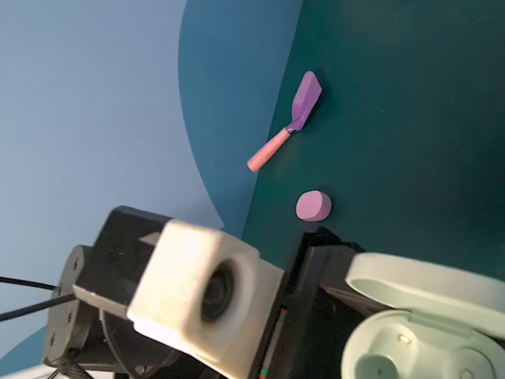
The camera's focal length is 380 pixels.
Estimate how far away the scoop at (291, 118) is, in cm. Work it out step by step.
True size ~ 18.5 cm
Edge pixels: (258, 170), (317, 80)
Apparent size = sqrt((317 - 258)**2 + (170 - 80)**2) = 108 px
Depth = focal length * true size / apparent size = 380 * 18.5 / 108 = 65.1 cm
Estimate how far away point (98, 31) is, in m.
0.607
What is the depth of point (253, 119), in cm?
77.9
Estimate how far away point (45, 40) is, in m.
0.568
